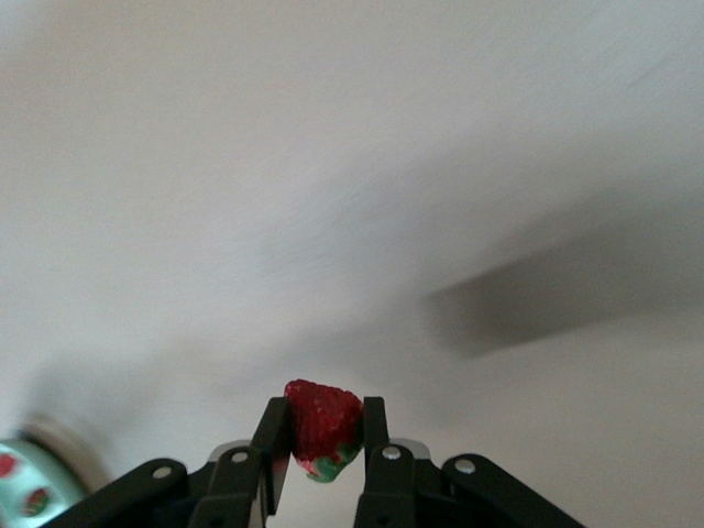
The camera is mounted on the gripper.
how far apart the point at (68,125) and the point at (442,229)
Measure in centimeters. A rough figure will do. 25
Camera distance of the strawberry at (322,430)? Measure in centimeters. A rough figure will do. 15
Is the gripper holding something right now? Yes, it is.
distance from the strawberry at (322,430) to the point at (310,315)? Measure in centimeters. A rough figure will do. 10
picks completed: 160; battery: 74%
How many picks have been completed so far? 160 picks have been completed.
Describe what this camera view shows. Two black gripper fingers come in from the bottom of the view and pinch a red strawberry with a green end. Behind them is a plain pale surface with soft shadows across it. At the lower left edge, part of a round mint-green object with red and green markings is visible.
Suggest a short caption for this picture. A strawberry held between the black fingers of a gripper above a pale surface.
